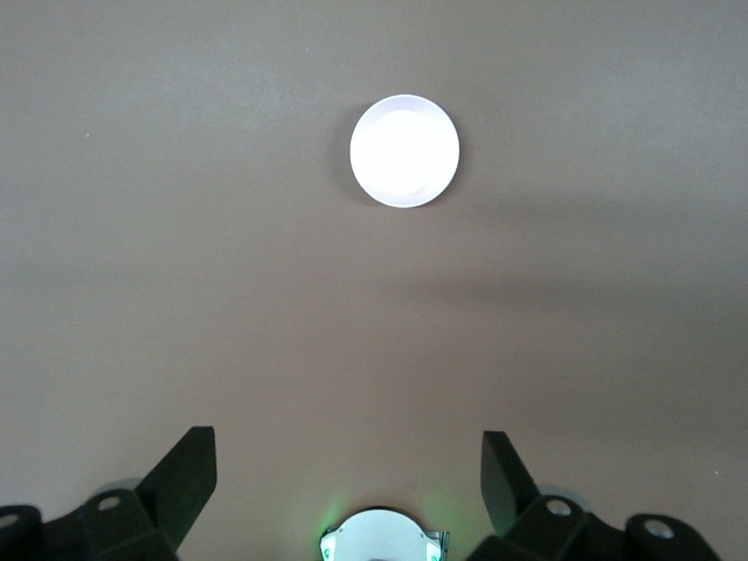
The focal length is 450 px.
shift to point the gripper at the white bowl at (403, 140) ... 4.1 cm to the right; 20.0 cm up
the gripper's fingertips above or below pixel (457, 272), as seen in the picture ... below
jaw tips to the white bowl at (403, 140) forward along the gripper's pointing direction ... 39.0 cm
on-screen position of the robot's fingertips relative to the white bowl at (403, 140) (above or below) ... below
